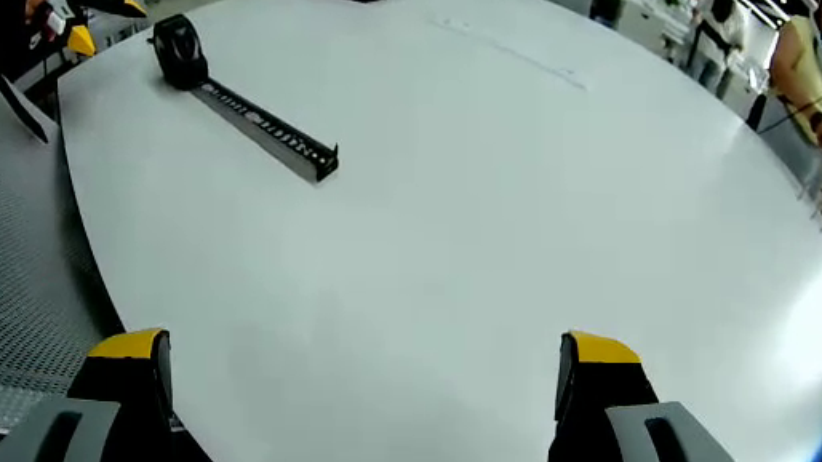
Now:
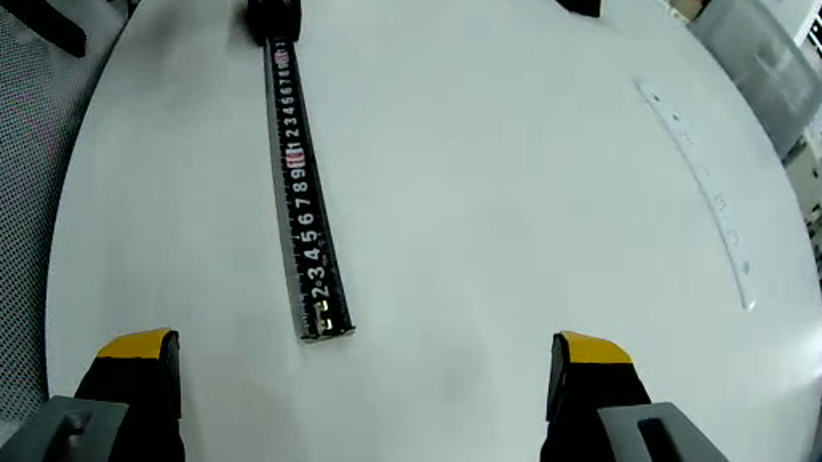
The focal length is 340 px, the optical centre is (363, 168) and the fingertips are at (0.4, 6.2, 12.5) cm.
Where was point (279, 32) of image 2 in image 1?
[194, 79]
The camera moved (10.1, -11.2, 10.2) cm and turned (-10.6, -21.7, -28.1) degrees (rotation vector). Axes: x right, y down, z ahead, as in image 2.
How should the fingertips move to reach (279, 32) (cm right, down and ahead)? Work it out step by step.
Same point in image 1: (194, 79)
Lens distortion: large, but it mostly cancels out here
Without the rotation = (194, 79) rotated by (10.6, 21.7, 28.1) degrees = (398, -20)
Shift in x = 398 - 279 = 119 px
Pixels from centre = 398 - 363 = 35 px
Depth = (focal length · move right - pixels from centre · move ahead) / shift = (340 · 10.1 - 35 · 10.2) / 119 = (3434 - 357) / 119 = 3077 / 119 = 25.9 cm
Right of the camera ≈ -7.0 cm
Down from the camera ≈ -11.2 cm
From the fingertips = (right, down, depth) - fingertips = (-7.0, -11.2, 25.9) - (0.4, 6.2, 12.5) = (-7.4, -17.4, 13.4) cm
Is that point where the fingertips would close? no
